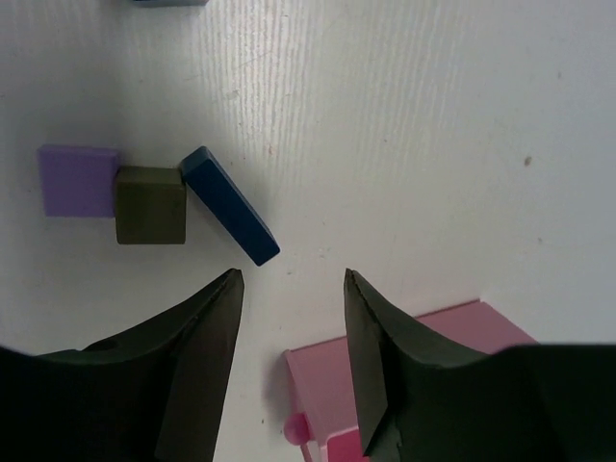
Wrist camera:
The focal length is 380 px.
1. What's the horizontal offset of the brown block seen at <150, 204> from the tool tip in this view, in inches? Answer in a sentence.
The side offset from the fingertips to the brown block seen at <150, 204> works out to 2.4 in to the left.
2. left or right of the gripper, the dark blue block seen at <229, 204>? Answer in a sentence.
The lateral correction needed for the dark blue block seen at <229, 204> is to the left.
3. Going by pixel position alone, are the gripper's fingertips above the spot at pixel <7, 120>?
Nope.
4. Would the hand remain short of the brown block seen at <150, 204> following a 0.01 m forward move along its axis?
Yep
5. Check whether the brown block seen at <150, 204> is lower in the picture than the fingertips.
Nope.
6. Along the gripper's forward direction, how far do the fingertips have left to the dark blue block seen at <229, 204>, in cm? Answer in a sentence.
To be level with the dark blue block seen at <229, 204>, the gripper must still advance 3.9 cm.
